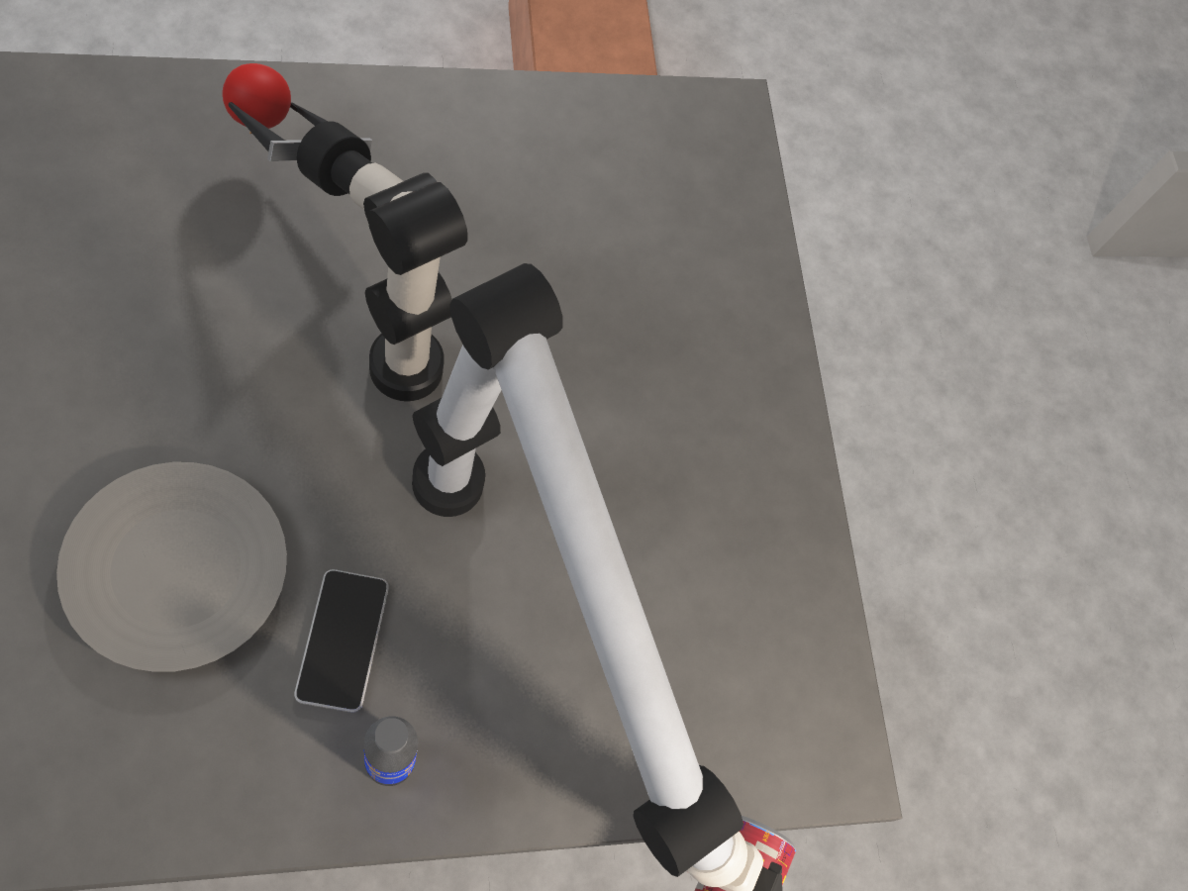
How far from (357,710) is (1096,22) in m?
2.72

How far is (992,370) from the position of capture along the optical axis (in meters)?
2.59

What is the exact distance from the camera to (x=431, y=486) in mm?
1330

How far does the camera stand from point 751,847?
3.515 feet

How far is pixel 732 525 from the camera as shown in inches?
55.47

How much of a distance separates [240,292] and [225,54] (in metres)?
1.39

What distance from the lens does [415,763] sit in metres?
1.24

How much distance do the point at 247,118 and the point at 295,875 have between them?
1.24 m

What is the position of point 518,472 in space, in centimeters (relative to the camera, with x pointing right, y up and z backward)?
(-8.7, -3.1, -139.1)

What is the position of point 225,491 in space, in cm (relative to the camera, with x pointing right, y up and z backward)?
(-39.9, -5.0, -131.1)

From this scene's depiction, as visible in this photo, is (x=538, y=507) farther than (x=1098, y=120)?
No

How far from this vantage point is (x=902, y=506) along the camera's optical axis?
7.949 feet

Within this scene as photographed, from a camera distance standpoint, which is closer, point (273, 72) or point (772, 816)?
point (772, 816)

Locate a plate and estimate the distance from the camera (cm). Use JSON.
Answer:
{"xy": [171, 566], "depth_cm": 128.0}

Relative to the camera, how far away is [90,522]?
1272 mm

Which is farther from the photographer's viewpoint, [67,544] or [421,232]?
[67,544]

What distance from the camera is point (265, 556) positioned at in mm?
1291

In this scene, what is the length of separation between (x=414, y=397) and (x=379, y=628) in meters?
0.27
